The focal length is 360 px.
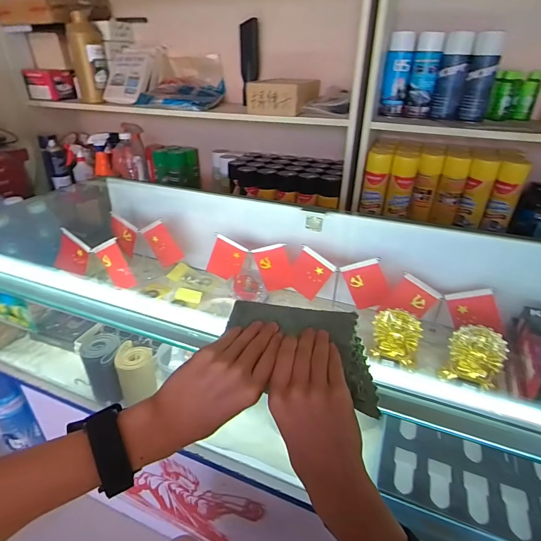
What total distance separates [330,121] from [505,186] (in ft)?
1.727

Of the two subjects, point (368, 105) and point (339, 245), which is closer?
point (368, 105)

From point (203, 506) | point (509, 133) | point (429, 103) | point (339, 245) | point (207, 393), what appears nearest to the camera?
point (207, 393)

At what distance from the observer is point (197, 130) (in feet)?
4.839

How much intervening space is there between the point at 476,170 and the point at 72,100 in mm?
1441

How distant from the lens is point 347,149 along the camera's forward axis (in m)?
1.029

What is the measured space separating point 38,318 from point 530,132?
122.8 cm

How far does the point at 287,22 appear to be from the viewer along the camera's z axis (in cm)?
112.9

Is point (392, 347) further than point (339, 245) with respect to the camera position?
No

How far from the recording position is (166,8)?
126.8 cm

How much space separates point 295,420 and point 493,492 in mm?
338

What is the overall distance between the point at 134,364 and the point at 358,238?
0.819 m

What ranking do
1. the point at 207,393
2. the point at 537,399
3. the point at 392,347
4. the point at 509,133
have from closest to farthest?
the point at 207,393 → the point at 537,399 → the point at 392,347 → the point at 509,133

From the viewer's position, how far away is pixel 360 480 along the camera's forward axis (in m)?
0.306

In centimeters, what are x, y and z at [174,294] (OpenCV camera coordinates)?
(-24.1, 5.9, 90.6)

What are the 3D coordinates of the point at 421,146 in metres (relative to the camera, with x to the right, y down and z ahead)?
(0.472, -0.389, 1.127)

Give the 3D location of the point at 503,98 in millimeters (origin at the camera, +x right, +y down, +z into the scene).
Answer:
(645, -476, 997)

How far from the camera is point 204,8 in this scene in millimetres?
1215

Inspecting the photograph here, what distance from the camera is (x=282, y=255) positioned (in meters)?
0.817

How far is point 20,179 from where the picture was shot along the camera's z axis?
1.266m

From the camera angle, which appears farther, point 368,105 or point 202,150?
point 202,150

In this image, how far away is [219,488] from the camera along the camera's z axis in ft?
2.414

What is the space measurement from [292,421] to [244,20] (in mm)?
1269
